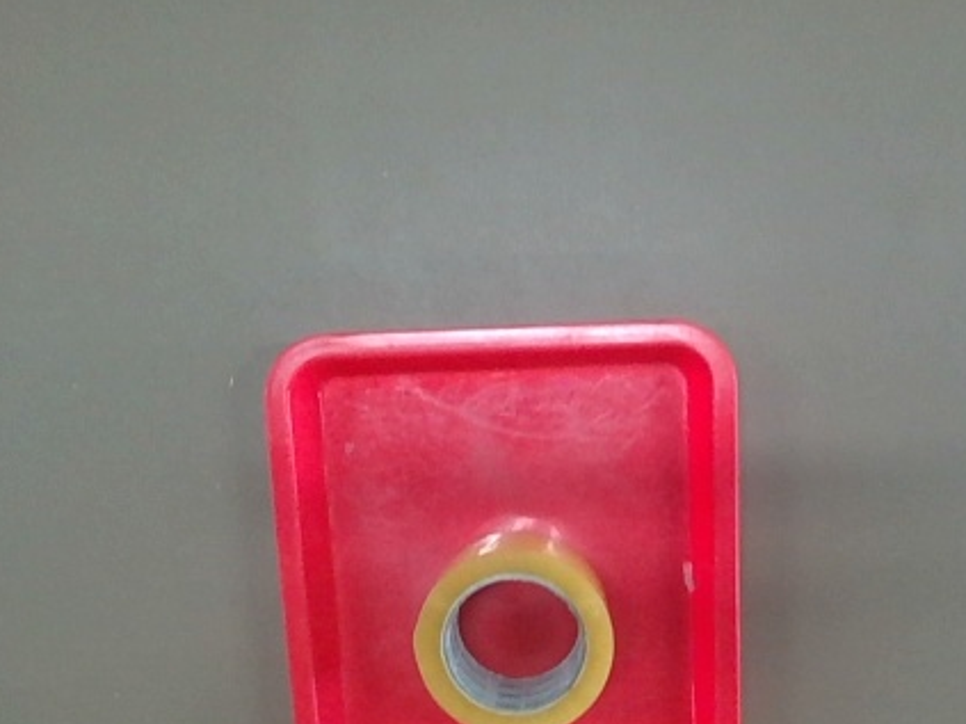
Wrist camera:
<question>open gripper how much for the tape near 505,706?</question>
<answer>Around 4.5in.</answer>
